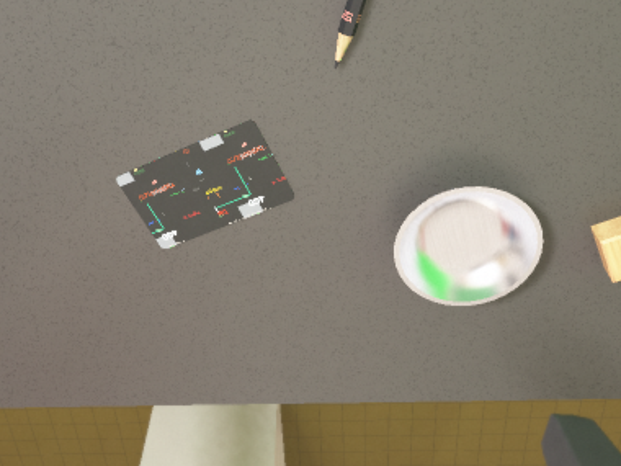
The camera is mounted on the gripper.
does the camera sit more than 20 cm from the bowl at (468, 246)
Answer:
Yep.
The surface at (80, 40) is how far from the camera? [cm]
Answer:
36.1 cm.
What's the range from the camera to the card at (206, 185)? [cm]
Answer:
41.0 cm.
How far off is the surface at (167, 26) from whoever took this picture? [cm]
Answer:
35.8 cm.
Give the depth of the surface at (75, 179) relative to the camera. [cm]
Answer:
40.8 cm.
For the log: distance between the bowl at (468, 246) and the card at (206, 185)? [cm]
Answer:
15.1 cm.
